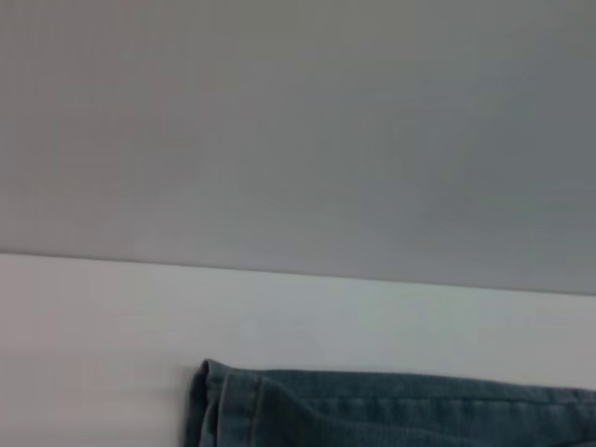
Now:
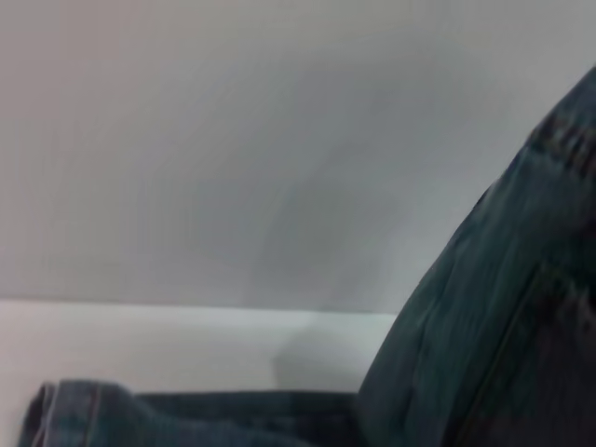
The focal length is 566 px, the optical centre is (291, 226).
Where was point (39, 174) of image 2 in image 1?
[187, 158]
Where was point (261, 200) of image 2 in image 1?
[384, 186]
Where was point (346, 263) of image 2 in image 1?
[454, 243]
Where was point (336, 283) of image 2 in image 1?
[440, 260]
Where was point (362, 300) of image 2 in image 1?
[462, 276]
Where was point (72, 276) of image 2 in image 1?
[201, 242]
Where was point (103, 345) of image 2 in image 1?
[227, 308]
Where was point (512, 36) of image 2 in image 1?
out of view
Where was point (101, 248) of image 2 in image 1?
[231, 221]
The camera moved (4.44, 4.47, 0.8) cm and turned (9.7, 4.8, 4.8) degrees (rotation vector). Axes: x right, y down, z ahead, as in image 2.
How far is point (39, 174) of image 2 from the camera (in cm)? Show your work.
Same point in image 1: (187, 158)
Lens distortion: small
With the camera's turn undone = (187, 158) rotated by (-9.7, -4.8, -4.8) degrees = (136, 265)
Parallax in x = 136 - 39 = 97 px
Pixels from centre = 136 - 291 = -155 px
Depth = (focal length × move right - pixels from centre × move ahead) / parallax = (566 × 4.44 - (-155) × 0.8) / 97 = (2513.04 - (-124)) / 97 = 2637.04 / 97 = 27.2 cm
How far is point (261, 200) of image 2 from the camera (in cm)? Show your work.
Same point in image 1: (384, 186)
Lens distortion: small
With the camera's turn undone = (384, 186) rotated by (-9.7, -4.8, -4.8) degrees = (336, 276)
Parallax in y = 276 - 200 = 76 px
Pixels from centre = 276 - 226 = 50 px
Depth = (focal length × move down - pixels from centre × move ahead) / parallax = (566 × 4.47 - 50 × 0.8) / 76 = (2530.02 - 40) / 76 = 2490.02 / 76 = 32.8 cm
